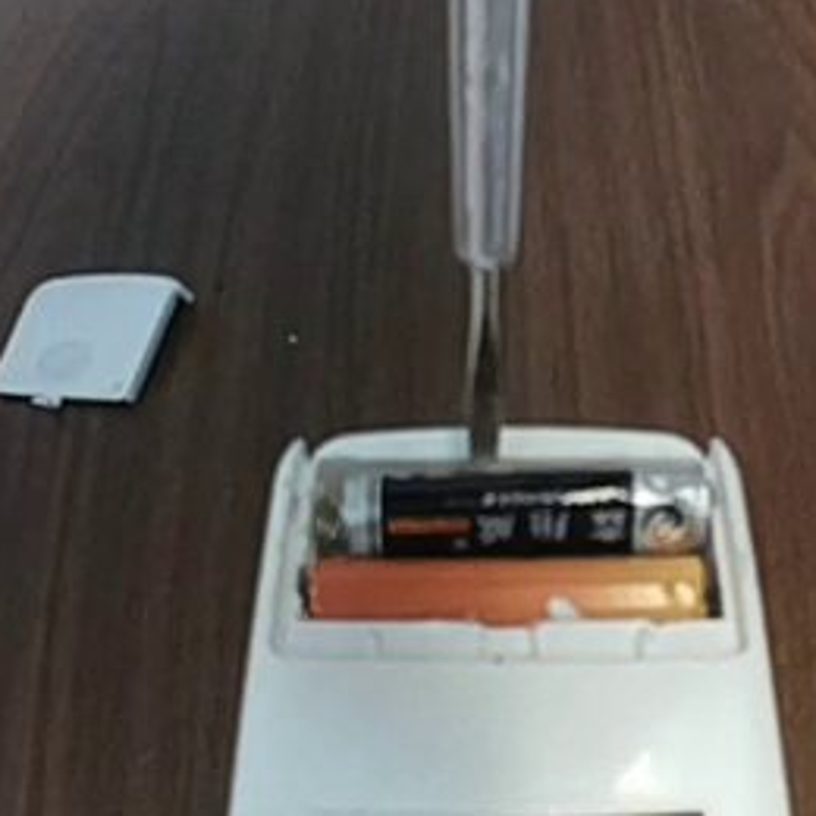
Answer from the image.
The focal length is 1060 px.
Guess how far the orange battery at column 497, row 591 is from the lens. Round it.
11 cm.

Planning a pinch grasp on the dark battery at column 371, row 510: how wide is it? Round it.
1 cm.

How far does the dark battery at column 371, row 510 extend at its longest? Round it.
5 cm.

i need the depth for the dark battery at column 371, row 510
Round it.
12 cm.

How far is the dark battery at column 371, row 510 away from the orange battery at column 497, row 591? Round it.
2 cm.

